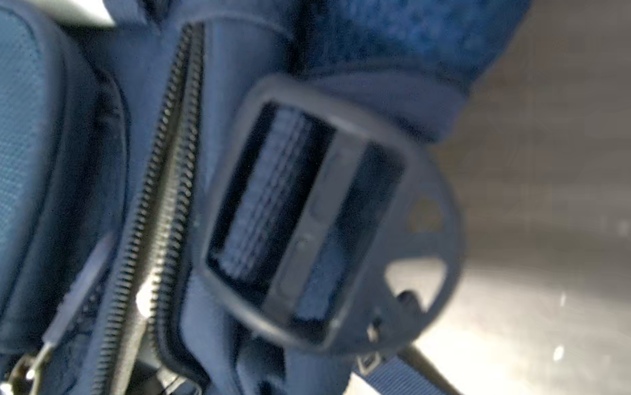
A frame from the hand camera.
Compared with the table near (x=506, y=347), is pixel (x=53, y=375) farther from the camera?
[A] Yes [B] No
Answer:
B
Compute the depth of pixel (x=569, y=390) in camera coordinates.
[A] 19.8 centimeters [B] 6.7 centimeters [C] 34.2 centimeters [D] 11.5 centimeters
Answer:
D
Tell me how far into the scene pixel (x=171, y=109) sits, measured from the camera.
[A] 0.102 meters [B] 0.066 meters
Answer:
B
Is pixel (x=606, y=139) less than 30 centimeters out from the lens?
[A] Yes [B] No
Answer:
A
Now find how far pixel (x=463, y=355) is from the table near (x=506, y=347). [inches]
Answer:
0.6 inches
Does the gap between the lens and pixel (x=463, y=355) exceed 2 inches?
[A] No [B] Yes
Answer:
B
